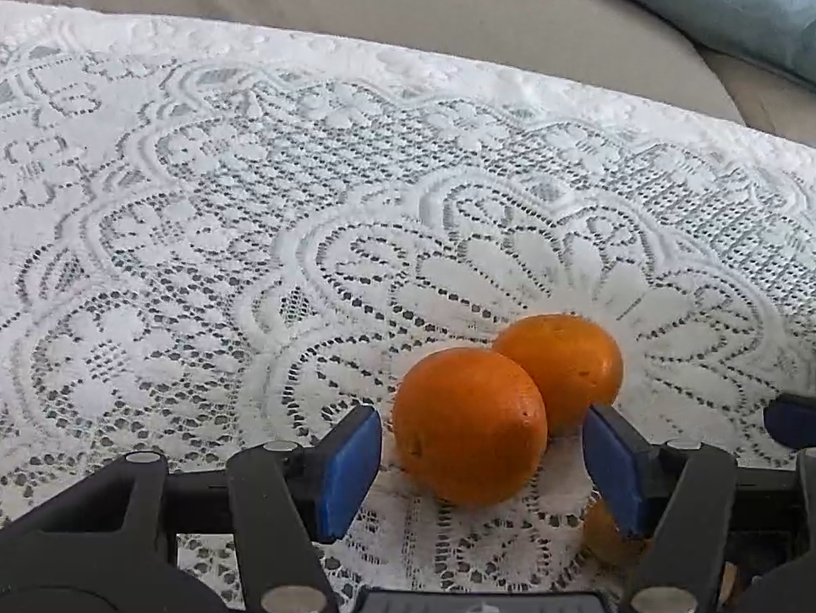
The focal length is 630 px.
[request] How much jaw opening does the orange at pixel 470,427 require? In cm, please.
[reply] About 4.2 cm
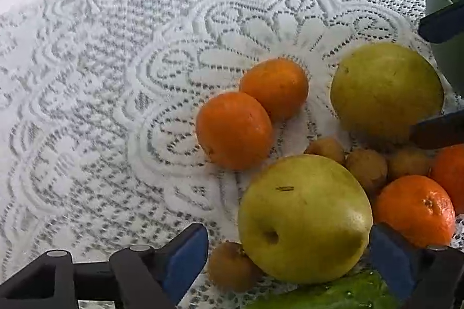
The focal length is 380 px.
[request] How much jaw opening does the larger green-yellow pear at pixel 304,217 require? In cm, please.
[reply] About 5.9 cm
